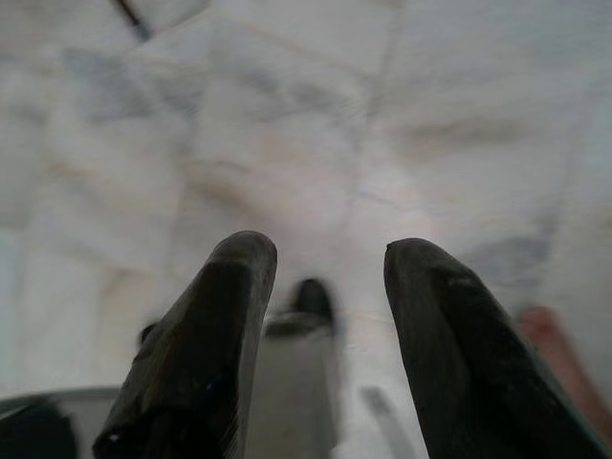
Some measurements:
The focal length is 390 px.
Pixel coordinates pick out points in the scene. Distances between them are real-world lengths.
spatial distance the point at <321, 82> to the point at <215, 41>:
7.7 in
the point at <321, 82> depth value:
25.2 in
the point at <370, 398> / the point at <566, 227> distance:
16.4 in
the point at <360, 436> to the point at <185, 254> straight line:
16.4 in
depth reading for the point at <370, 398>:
24.3 in
